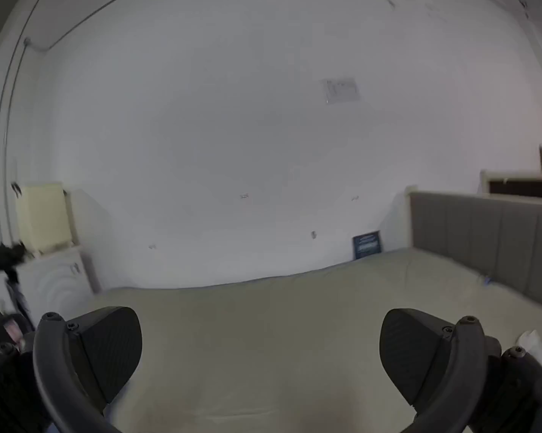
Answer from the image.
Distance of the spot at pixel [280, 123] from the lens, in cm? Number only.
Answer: 111.3
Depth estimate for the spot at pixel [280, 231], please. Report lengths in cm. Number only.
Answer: 118.6
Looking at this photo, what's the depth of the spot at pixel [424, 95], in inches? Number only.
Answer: 41.7
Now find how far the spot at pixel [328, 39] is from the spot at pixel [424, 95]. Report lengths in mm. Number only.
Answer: 748
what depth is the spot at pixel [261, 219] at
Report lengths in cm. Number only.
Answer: 117.8
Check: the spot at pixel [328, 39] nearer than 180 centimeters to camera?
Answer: Yes
